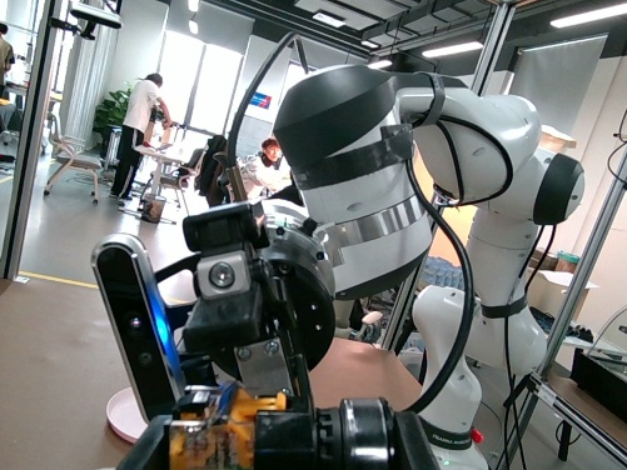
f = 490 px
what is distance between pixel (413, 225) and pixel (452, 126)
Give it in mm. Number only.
219
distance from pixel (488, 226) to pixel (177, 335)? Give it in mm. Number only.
585
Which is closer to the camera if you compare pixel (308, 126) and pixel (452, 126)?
pixel (308, 126)
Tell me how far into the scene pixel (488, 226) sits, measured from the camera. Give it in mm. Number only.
778
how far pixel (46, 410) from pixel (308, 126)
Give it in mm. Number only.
767
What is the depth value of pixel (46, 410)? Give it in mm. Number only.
851
